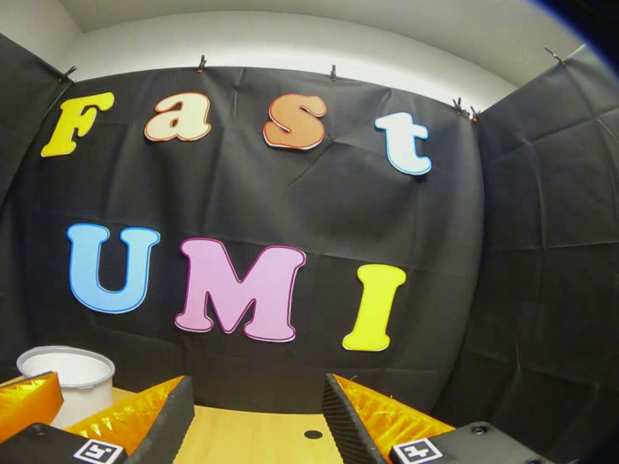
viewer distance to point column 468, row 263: 110.7 centimeters.
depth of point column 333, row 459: 54.6 centimeters.
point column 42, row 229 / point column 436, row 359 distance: 179.9 centimeters.
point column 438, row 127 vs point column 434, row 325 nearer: Point column 434, row 325.
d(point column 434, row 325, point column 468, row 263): 33.9 centimeters.
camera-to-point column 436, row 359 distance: 102.0 centimeters.
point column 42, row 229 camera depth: 79.0 centimeters.
